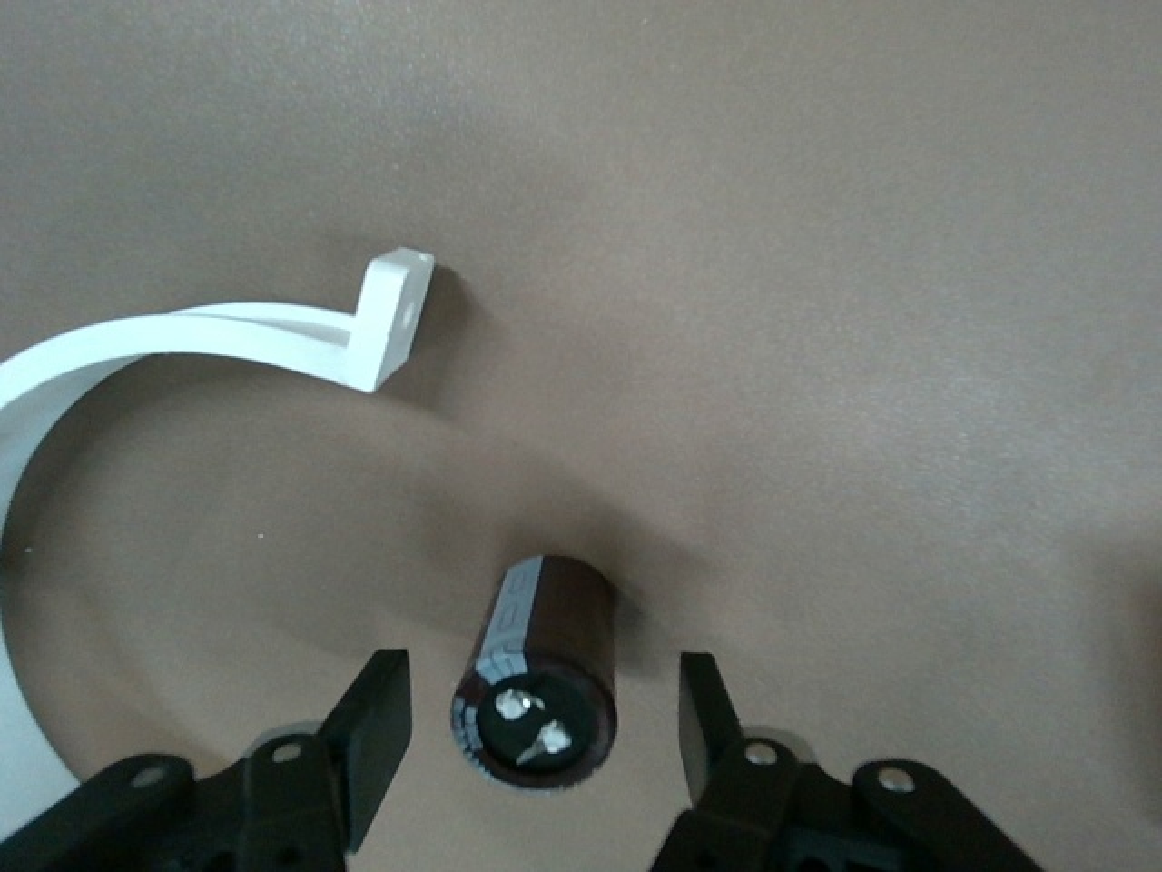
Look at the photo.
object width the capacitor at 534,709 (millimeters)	26
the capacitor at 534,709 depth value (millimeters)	120
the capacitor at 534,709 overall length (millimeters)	48
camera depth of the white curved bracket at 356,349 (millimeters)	126
